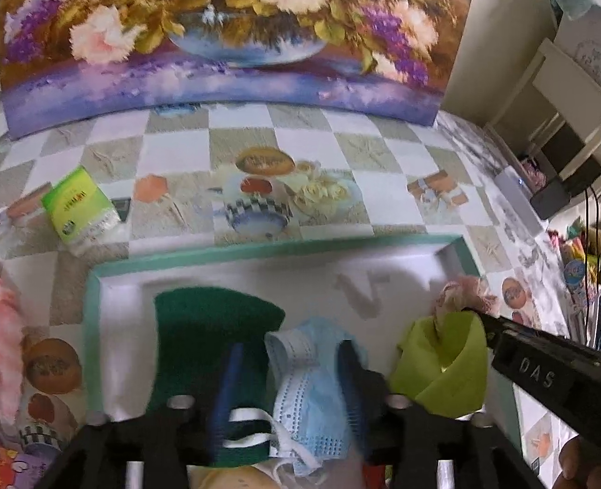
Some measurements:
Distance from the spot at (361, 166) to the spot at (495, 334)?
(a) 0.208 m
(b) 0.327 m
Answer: a
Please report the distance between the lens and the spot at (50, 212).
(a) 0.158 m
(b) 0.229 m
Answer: a
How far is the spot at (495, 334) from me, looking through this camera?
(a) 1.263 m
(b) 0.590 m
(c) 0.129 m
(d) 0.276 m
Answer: c
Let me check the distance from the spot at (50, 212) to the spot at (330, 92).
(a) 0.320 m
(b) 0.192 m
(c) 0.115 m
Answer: a
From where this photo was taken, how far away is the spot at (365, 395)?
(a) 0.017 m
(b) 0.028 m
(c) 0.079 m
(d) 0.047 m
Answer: c
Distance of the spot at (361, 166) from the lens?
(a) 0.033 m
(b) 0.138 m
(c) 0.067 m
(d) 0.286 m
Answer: d
